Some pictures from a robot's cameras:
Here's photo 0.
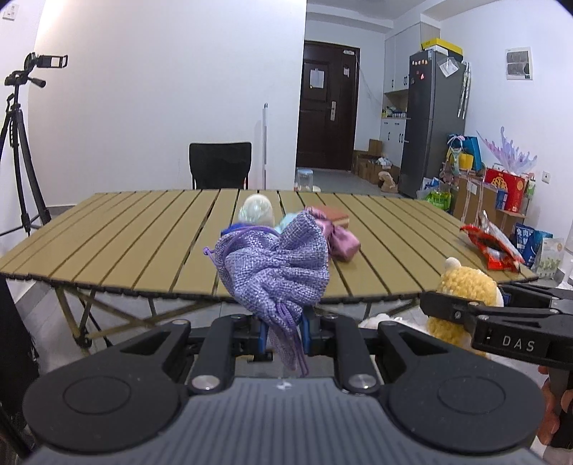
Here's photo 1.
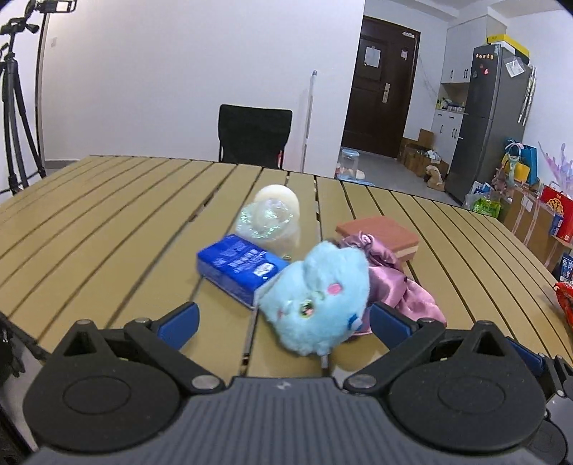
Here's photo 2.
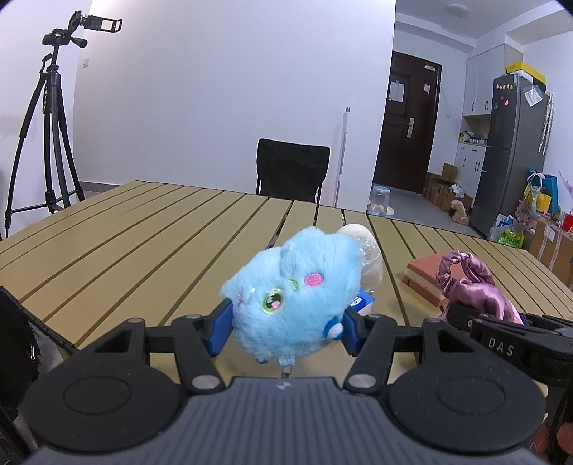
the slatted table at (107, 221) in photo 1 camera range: 0.3 meters.
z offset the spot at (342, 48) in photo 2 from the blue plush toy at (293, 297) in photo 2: 1.3 meters.
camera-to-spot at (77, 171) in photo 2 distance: 2.1 meters.
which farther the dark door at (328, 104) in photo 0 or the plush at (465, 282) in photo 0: The dark door.
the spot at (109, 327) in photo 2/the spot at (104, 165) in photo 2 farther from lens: The spot at (104, 165) in photo 2.
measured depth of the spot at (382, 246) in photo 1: 0.2 meters.
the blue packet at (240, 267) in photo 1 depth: 0.2 meters.
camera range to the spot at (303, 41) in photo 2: 1.4 meters.
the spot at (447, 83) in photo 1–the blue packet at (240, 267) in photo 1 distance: 4.3 meters.
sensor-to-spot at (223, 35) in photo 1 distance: 1.3 meters.
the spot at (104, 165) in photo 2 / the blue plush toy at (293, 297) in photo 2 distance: 2.6 meters.
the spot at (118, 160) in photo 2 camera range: 2.0 meters.
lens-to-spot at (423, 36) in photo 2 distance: 2.8 meters.
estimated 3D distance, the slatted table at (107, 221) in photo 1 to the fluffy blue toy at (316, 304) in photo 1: 0.3 meters.
